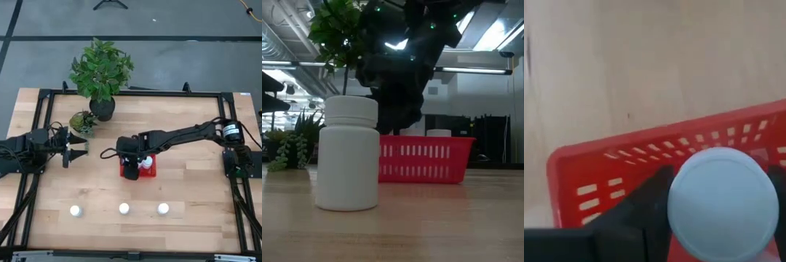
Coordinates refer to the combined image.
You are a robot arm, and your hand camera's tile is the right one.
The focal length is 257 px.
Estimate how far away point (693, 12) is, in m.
0.15
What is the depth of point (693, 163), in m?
0.08
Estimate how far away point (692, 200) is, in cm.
7.1
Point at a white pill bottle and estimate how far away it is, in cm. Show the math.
Pixel: (723, 206)
Opposite edges: (668, 206), (778, 206)
Size in pixels = 778 − 668 = 110 px
True size ≈ 3.0 cm
Depth = focal length × true size ÷ size in pixels = 257 × 3.0 ÷ 110 = 7.0 cm
